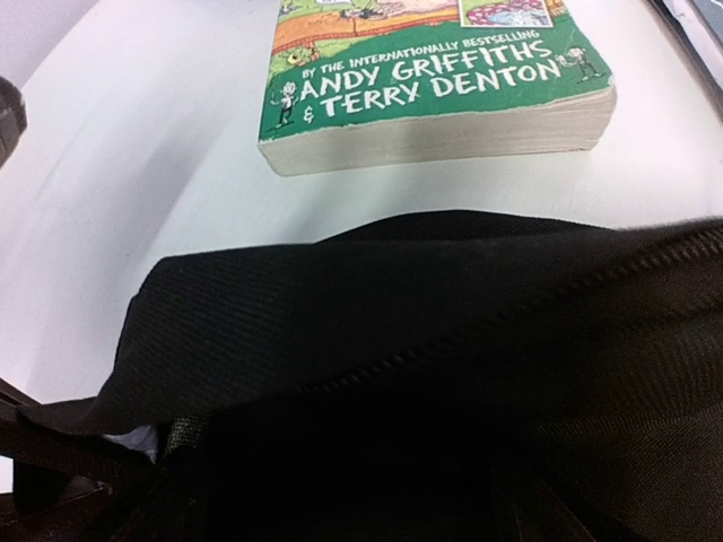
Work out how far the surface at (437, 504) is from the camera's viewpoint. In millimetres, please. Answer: 99 mm
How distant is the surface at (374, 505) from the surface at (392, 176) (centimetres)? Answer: 11.2 cm
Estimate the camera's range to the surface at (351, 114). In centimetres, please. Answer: 12.2 cm
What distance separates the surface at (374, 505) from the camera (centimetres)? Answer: 10.2 cm
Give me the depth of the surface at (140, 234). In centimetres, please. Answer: 15.4 cm
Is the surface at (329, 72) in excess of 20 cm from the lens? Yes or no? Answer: No
